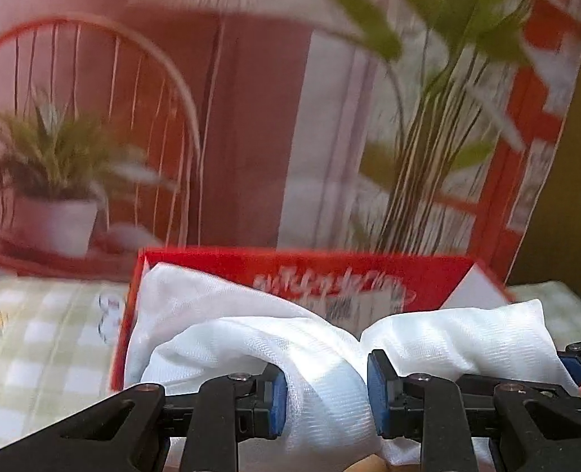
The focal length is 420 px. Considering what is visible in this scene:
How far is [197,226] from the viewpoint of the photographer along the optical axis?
583 millimetres

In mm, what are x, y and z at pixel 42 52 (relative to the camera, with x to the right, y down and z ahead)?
(-330, -243, 444)

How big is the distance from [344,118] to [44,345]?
1.455 ft

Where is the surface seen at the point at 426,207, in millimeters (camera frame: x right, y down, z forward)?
(194, -42, 581)

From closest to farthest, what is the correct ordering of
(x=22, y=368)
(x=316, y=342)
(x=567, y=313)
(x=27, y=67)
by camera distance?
(x=316, y=342), (x=22, y=368), (x=27, y=67), (x=567, y=313)

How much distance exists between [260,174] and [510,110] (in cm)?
36.2

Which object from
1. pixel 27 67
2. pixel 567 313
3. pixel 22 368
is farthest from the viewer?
pixel 567 313

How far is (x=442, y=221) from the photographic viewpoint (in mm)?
590

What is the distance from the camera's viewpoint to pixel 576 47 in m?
0.47

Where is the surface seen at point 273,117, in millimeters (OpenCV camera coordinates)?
(-23, -149, 516)

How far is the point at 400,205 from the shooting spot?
0.58 metres

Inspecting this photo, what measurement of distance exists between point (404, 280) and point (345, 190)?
22.2 cm

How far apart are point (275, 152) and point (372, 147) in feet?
0.42

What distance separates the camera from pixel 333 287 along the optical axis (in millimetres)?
362

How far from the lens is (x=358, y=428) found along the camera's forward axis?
5.01 inches

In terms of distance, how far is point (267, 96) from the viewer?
0.50 metres

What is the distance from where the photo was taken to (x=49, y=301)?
44.0cm

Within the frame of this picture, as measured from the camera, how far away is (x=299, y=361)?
0.14m

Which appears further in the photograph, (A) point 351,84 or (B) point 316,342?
(A) point 351,84

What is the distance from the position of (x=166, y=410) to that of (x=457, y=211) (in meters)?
0.57

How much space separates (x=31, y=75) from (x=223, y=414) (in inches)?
22.24

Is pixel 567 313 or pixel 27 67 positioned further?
pixel 567 313

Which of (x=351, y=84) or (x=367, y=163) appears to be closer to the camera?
(x=351, y=84)
